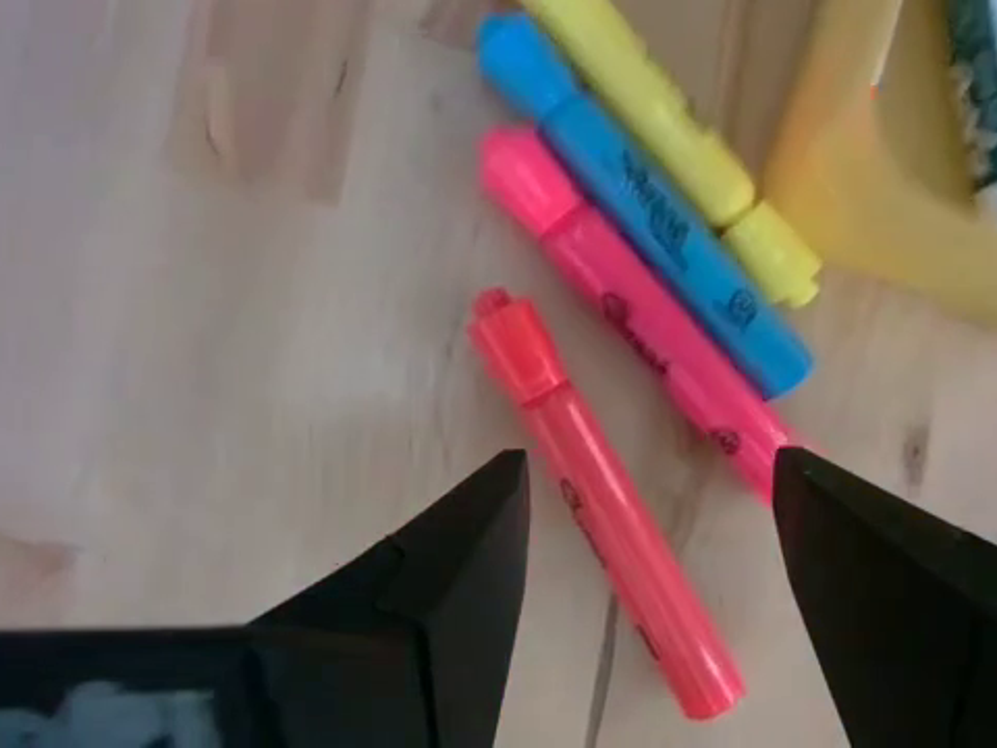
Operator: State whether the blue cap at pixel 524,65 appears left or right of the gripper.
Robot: left
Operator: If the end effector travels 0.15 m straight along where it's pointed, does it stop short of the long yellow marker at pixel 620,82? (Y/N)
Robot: N
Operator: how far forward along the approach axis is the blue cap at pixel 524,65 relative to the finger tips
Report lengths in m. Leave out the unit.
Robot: 0.087
